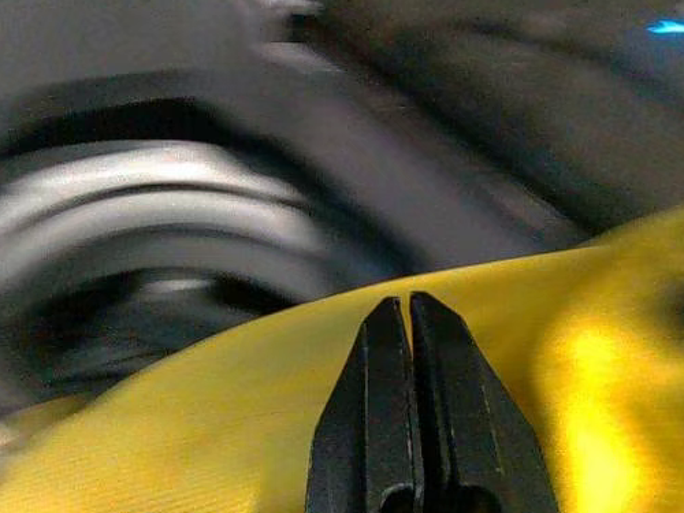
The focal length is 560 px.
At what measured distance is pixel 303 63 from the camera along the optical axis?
389 millimetres

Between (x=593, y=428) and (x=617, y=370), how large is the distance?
1.3 cm

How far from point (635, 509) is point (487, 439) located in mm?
34

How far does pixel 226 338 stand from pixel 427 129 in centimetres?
27.9

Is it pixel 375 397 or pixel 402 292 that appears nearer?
pixel 375 397

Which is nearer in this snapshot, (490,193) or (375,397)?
(375,397)

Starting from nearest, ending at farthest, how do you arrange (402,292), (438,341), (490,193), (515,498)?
(515,498)
(438,341)
(402,292)
(490,193)

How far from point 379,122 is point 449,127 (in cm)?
4.9

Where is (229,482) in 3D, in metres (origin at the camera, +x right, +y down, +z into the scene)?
(-0.021, 0.042, 0.104)

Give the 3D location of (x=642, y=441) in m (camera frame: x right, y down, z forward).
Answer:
(0.050, 0.031, 0.092)

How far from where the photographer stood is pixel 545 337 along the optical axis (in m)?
0.10

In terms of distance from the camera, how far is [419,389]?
8.6cm

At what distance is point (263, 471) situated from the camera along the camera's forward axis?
0.342 ft

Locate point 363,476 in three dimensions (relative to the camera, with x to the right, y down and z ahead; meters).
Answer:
(0.003, 0.027, 0.070)

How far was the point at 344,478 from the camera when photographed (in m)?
0.07

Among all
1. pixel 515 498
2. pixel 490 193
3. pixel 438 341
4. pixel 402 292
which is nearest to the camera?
pixel 515 498

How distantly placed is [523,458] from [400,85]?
34.0cm

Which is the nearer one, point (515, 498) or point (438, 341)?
point (515, 498)

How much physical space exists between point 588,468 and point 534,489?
2.5cm

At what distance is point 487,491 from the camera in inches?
2.62

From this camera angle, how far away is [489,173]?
0.36 meters

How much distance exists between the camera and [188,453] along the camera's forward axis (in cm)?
10.9

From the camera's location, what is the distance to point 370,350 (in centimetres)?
8.8
